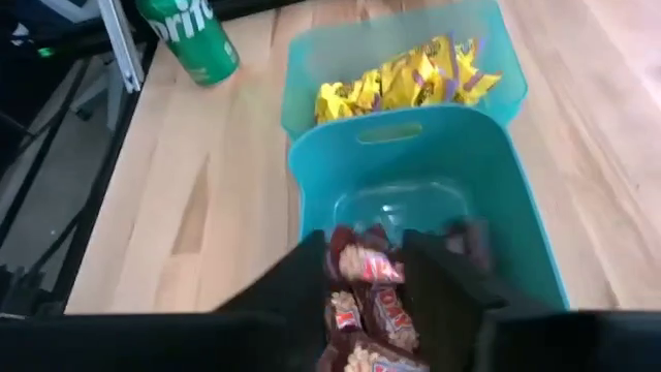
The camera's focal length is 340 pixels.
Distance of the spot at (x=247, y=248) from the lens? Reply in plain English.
297 millimeters from the camera.
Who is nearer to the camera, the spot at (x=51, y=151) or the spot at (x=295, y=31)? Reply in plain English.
It looks like the spot at (x=295, y=31) is nearer.
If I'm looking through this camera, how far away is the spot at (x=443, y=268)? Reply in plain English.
Roughly 75 millimeters from the viewpoint.
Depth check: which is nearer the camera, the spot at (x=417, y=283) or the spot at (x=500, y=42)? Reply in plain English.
The spot at (x=417, y=283) is nearer.
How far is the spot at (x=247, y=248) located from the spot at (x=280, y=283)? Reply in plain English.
241 millimeters or so.
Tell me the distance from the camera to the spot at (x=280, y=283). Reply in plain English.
The depth is 68 millimeters.
